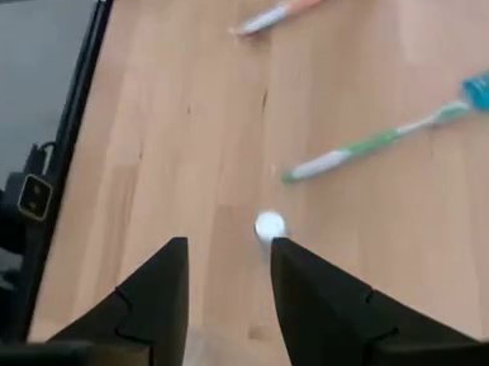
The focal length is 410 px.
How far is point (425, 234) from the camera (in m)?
0.366
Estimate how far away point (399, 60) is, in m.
0.436
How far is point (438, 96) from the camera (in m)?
0.410
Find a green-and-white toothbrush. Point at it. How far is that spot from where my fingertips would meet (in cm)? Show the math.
Where the fingertips would meet: pixel (235, 256), depth: about 10.9 cm
Green-and-white toothbrush: pixel (455, 110), depth: about 38.9 cm
Ahead = object depth - fingertip depth = 38.9 - 10.9 = 28.0 cm
Right of the fingertips: about 23.7 cm
Down from the fingertips: about -9.0 cm
Straight-line distance = sqrt(ahead^2 + right^2 + down^2) = sqrt(28.0^2 + 23.7^2 + (-9.0)^2) = 37.8 cm
